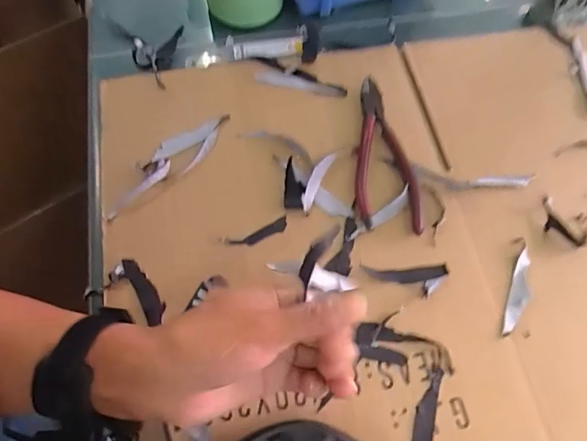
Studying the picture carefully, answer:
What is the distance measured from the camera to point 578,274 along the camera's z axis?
0.353 metres

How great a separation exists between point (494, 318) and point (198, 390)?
0.745 feet

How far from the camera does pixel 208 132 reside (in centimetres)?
40.0

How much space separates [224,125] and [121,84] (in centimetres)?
11.2

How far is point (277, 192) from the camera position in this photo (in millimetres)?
380

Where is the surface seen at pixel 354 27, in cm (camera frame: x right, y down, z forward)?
(6.6, -20.8, 48.5)

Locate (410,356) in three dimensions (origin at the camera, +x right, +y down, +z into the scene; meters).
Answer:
(0.085, 0.098, 0.325)

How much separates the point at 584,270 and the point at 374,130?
0.667 feet

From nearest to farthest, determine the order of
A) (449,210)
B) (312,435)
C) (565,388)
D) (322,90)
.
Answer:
(312,435)
(565,388)
(449,210)
(322,90)

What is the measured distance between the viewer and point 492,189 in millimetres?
384

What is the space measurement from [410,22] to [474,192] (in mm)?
218

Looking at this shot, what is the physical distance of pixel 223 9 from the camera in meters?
0.496

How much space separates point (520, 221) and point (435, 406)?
0.552 feet

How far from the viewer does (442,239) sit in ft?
1.190

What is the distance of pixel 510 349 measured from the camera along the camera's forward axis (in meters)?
0.330

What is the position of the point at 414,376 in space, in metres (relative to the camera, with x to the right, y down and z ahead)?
(0.086, 0.111, 0.320)

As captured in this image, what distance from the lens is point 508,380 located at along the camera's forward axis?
321 millimetres

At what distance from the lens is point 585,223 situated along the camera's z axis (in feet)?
1.224

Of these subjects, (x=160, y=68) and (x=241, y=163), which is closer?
(x=241, y=163)

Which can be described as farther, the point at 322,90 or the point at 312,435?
the point at 322,90

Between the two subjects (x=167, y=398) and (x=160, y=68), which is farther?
(x=160, y=68)

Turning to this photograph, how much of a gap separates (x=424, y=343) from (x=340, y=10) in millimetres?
363

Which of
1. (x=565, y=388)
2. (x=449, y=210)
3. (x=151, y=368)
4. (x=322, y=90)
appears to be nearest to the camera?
(x=151, y=368)
